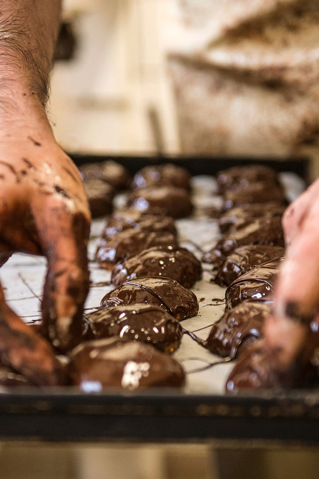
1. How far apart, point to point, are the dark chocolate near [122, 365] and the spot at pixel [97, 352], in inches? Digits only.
0.7
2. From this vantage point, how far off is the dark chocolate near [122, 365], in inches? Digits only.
15.9
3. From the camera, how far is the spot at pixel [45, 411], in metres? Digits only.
0.363
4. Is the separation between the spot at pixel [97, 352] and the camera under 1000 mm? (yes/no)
yes
